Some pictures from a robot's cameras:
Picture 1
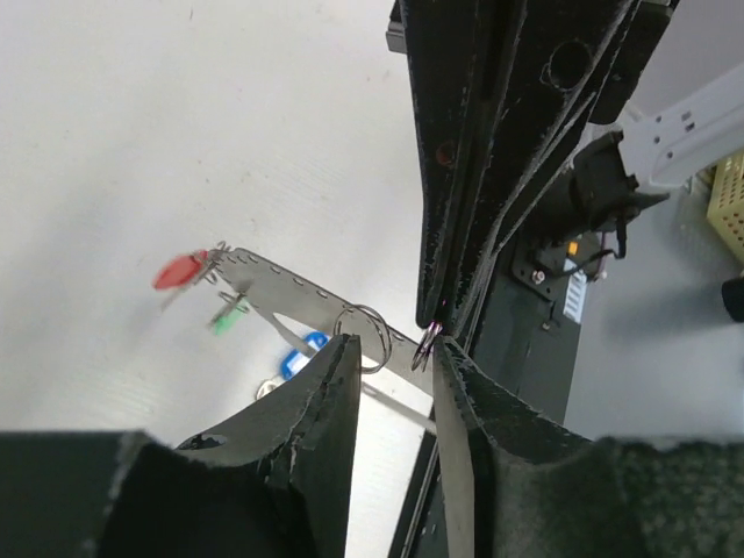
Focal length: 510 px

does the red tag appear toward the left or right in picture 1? left
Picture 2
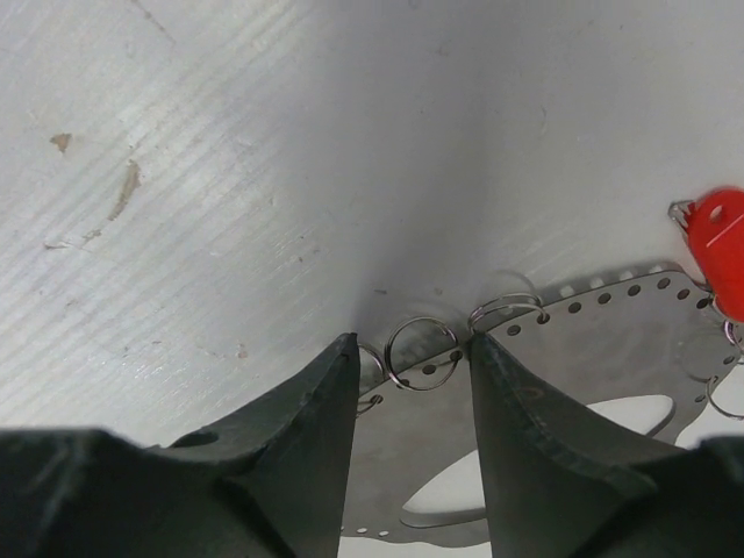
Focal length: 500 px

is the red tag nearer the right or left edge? right
